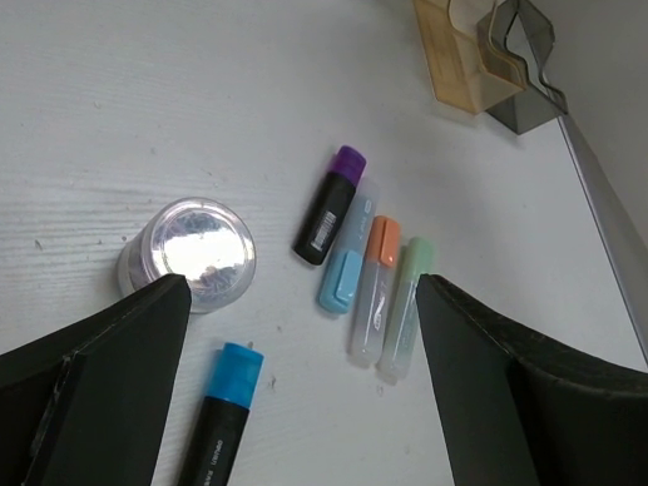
Q: Determine the distance from the amber box at [461, 46] to the grey box at [530, 79]. (Unit: mm) Digits only.
A: 86
Q: camera to the blue cap at [237, 376] distance pls
(Unit: mm) Digits only.
A: 276
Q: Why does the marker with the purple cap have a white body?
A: Its body is black, not white.
Q: From this vantage point, how far off is the black purple-capped marker at [330, 204]? (Unit: mm) Digits only.
A: 362
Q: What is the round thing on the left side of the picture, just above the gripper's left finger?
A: It looks like a small clear round container with a shiny top.
Q: how far is the blue cap at [237, 376] from the black purple-capped marker at [330, 204] in real life
(Unit: mm) Digits only.
A: 145
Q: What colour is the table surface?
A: The table surface is a whitish grey.
